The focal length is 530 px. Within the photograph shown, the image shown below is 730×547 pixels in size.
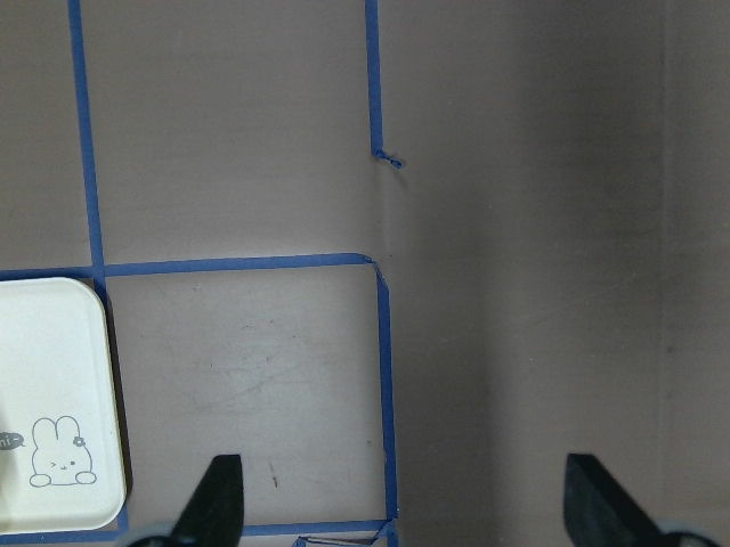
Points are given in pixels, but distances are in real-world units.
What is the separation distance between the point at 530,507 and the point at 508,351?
14.5cm

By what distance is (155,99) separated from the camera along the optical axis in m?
0.434

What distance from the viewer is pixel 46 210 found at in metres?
0.443

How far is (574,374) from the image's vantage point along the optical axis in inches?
18.06

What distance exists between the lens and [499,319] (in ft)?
1.489

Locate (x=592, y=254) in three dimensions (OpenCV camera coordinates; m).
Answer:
(0.190, -0.018, 0.448)

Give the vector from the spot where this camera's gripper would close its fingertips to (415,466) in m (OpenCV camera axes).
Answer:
(0.030, 0.111, 0.307)

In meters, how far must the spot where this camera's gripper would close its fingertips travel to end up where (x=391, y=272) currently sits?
0.295

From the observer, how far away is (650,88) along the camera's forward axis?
0.434 meters

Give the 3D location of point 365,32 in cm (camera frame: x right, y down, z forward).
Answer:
(-0.2, -19.7, 42.8)

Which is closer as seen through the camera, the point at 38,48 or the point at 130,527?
the point at 38,48

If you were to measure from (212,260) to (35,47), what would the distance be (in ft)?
0.733

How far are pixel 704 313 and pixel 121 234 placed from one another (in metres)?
0.501

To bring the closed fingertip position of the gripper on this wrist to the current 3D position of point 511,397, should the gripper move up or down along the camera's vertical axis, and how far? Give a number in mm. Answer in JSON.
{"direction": "down", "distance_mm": 48}

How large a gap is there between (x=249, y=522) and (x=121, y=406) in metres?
0.153

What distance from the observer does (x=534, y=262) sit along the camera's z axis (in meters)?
0.449

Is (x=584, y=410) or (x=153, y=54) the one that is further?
(x=584, y=410)

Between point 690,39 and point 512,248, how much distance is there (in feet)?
0.728

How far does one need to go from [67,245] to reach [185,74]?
0.174 metres

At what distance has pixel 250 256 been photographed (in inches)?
17.62

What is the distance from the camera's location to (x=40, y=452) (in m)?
0.464

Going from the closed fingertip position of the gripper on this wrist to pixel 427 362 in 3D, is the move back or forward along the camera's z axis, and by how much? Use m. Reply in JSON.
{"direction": "forward", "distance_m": 0.297}

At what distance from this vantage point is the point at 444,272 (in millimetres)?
449

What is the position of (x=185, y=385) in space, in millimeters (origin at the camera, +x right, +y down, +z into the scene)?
(-158, 96, 459)

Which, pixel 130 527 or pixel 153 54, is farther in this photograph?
pixel 130 527
